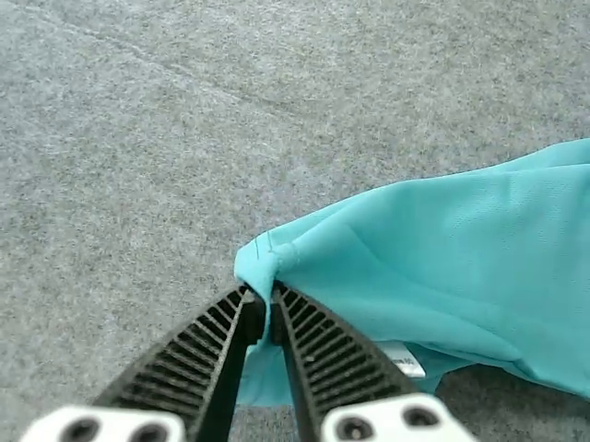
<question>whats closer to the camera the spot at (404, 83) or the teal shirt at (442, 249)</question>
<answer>the teal shirt at (442, 249)</answer>
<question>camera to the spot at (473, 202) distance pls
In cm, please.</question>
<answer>19.0cm</answer>
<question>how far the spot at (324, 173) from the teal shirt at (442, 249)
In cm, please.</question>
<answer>8.8cm</answer>
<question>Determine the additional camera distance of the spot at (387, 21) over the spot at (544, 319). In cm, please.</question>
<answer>10.5cm</answer>
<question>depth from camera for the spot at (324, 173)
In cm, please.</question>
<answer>24.9cm</answer>
